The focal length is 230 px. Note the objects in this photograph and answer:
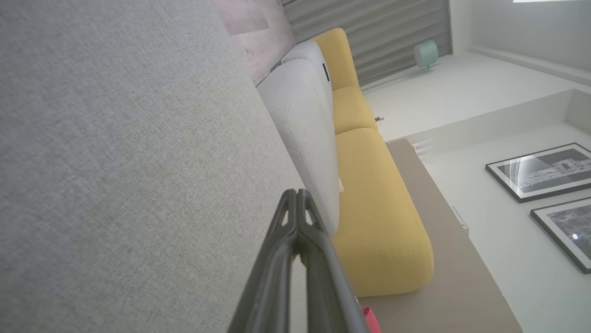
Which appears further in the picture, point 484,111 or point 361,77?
point 361,77

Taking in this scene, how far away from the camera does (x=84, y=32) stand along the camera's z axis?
132 millimetres

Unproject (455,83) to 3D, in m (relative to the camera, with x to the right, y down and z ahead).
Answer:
(1.760, -1.025, 2.424)

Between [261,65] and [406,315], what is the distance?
5.470ft

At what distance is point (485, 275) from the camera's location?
0.90 meters

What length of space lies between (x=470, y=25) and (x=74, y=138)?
14.204ft

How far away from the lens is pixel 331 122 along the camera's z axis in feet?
4.68

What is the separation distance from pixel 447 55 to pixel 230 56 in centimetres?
409.2

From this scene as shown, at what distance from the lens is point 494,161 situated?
171.1 centimetres

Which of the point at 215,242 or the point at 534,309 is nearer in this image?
the point at 215,242

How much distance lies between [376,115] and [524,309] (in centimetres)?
202.3

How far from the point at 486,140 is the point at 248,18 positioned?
2.17m

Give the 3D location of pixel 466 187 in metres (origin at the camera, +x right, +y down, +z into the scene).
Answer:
(1.260, 0.080, 1.630)

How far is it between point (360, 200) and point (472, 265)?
54.9 cm

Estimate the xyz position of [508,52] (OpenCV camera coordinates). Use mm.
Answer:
(2434, -1412, 2438)

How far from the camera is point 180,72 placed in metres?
0.20

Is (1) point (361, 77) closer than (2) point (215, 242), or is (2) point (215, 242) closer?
(2) point (215, 242)

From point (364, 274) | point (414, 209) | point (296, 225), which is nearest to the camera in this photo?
point (296, 225)

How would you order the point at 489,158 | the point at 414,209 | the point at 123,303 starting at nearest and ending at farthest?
the point at 123,303 → the point at 414,209 → the point at 489,158

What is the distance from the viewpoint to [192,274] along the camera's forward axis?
0.16 meters

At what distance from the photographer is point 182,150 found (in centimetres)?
18.1

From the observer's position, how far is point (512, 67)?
223.1cm

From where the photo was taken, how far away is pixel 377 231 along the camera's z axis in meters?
0.92
